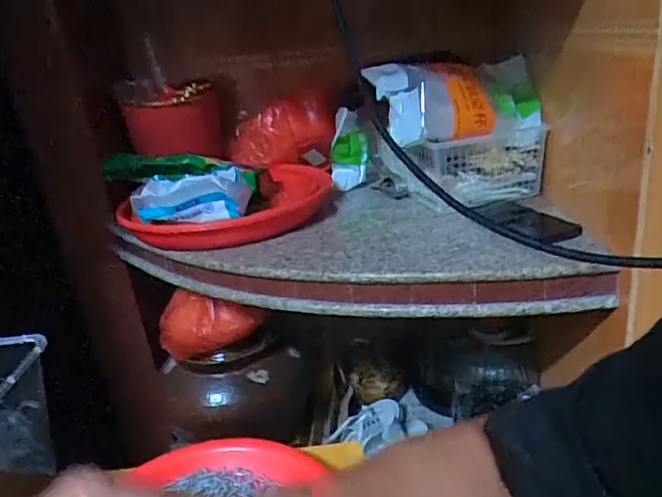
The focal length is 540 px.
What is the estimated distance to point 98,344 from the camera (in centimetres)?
95.4

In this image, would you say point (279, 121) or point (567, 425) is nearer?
point (567, 425)

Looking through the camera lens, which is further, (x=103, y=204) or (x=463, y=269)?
(x=103, y=204)

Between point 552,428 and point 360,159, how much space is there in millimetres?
733

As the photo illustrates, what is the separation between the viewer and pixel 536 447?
34.4 centimetres

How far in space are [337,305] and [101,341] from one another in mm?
492

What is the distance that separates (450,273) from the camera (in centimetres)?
65.3

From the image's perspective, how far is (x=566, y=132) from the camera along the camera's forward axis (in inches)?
34.29

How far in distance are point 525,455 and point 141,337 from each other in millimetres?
789

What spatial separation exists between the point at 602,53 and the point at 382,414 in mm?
758

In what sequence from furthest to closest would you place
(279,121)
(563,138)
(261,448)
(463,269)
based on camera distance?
(279,121) → (563,138) → (463,269) → (261,448)

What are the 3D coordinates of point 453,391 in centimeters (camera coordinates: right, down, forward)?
(23.9, 27.8, 106.0)

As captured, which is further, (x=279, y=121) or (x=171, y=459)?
(x=279, y=121)

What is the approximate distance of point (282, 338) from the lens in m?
1.027

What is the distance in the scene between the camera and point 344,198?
986 mm

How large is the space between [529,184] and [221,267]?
1.639 feet

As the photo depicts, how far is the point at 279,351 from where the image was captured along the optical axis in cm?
104.4

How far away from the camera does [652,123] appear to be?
1.798 feet

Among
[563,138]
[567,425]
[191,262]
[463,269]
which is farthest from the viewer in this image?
[563,138]

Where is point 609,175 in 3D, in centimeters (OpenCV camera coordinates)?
(45.5, -12.0, 89.1)

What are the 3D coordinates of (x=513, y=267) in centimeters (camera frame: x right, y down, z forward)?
(21.7, 2.3, 64.6)

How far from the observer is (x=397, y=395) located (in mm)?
1215

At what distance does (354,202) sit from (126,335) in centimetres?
47.2
